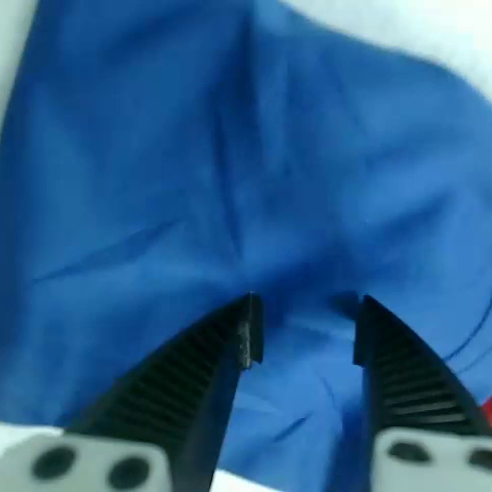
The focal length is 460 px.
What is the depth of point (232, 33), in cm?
13.2
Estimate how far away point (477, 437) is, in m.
0.08
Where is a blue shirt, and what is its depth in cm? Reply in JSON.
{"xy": [255, 174], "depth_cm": 14.2}
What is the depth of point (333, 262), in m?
0.15
